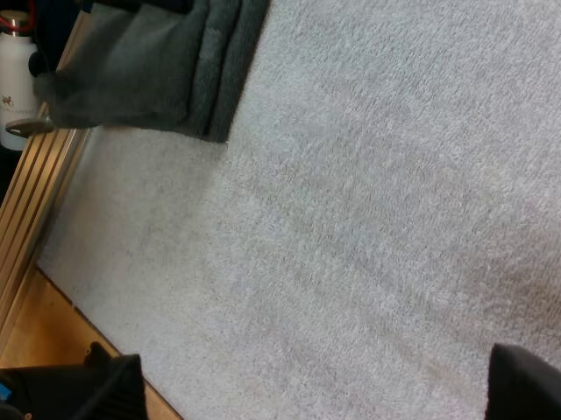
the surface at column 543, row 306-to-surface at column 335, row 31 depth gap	10 cm
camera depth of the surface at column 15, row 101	56 cm
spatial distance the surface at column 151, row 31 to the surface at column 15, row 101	22 cm
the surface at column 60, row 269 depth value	56 cm
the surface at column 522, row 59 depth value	31 cm
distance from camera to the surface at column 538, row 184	30 cm
